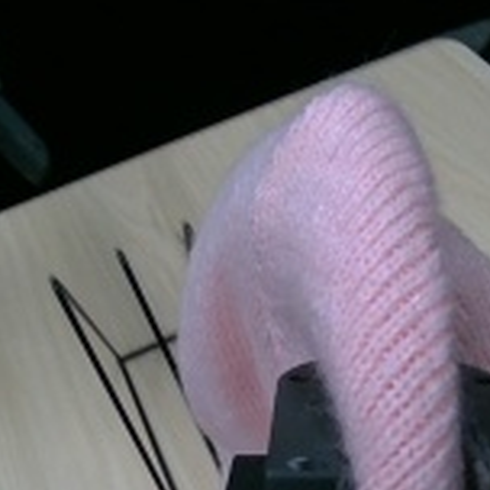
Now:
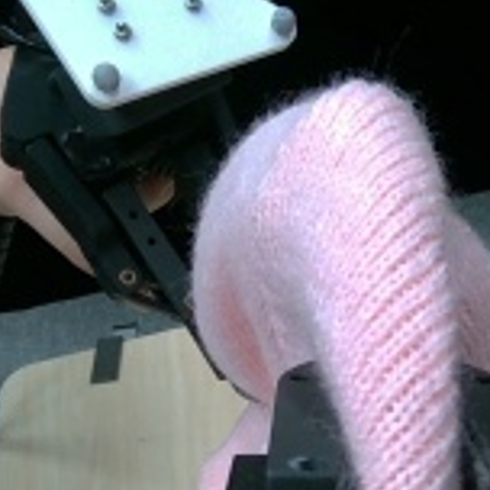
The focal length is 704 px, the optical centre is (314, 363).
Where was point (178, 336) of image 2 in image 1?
[8, 216]
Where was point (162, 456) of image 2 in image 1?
[15, 312]
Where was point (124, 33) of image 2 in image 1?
out of view
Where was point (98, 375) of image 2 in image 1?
out of view
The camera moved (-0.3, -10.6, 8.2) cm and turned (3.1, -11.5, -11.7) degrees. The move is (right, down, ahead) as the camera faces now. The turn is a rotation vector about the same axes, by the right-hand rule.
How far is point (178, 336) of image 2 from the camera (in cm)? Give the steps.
Match in image 1: (8, 216)
Lens distortion: small
Corrected for the turn = (8, 216) rotated by (-3.1, 11.5, 11.7) degrees = (195, 222)
Parallax in y = 222 - 336 = -114 px
Pixels from centre = 222 - 363 = -141 px
Depth = (focal length · move down - pixels from centre · move ahead) / parallax = (704 · (-10.6) - (-141) · 8.2) / (-114) = (-7462.4 - (-1156.2)) / (-114) = -6306.2 / (-114) = 55.3 cm
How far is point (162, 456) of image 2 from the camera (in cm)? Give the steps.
Match in image 1: (15, 312)
Lens distortion: small
Corrected for the turn = (15, 312) rotated by (-3.1, 11.5, 11.7) degrees = (182, 310)
Parallax in y = 310 - 456 = -146 px
Pixels from centre = 310 - 363 = -53 px
Depth = (focal length · move down - pixels from centre · move ahead) / parallax = (704 · (-10.6) - (-53) · 8.2) / (-146) = (-7462.4 - (-434.6)) / (-146) = -7027.8 / (-146) = 48.1 cm
